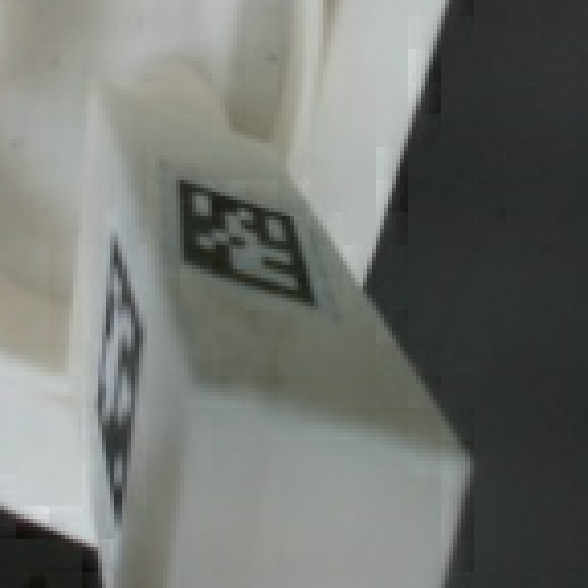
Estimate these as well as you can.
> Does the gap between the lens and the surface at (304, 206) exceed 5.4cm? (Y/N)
Y
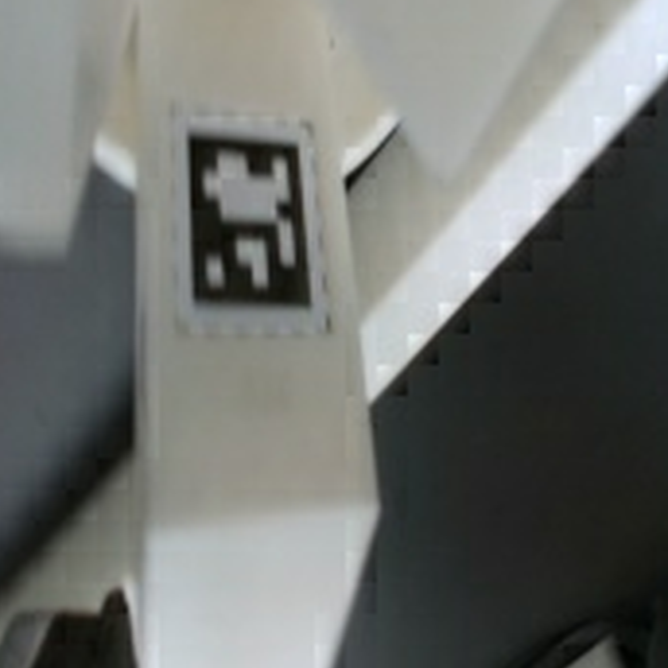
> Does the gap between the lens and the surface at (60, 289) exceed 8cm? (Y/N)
Y
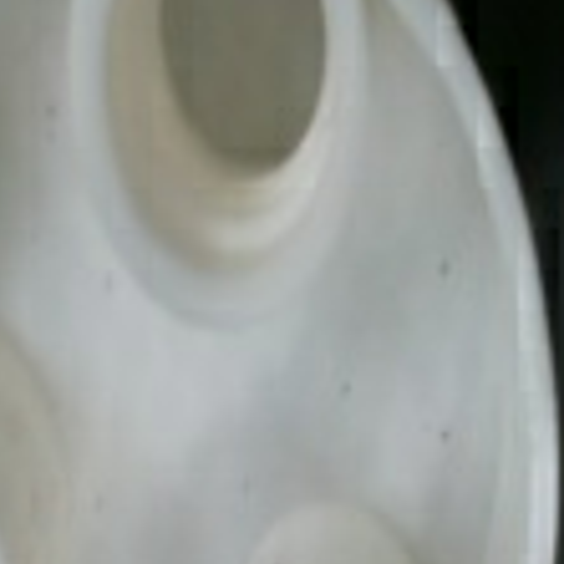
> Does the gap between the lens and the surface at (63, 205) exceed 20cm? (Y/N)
N
